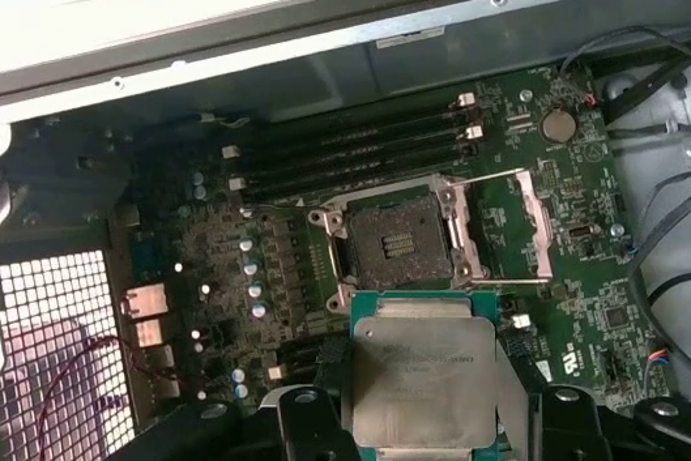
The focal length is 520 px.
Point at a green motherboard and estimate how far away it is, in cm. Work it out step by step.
Pixel: (478, 186)
Edges: (177, 311), (628, 230)
Span in the image = √((628 - 177)² + (311 - 230)²) = 458 px
Real span ≈ 28.4 cm
Distance = focal length × real span / span in the image = 520 × 28.4 / 458 = 32.2 cm
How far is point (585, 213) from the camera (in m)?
0.322
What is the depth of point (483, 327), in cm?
15.7
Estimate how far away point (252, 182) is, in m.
0.326
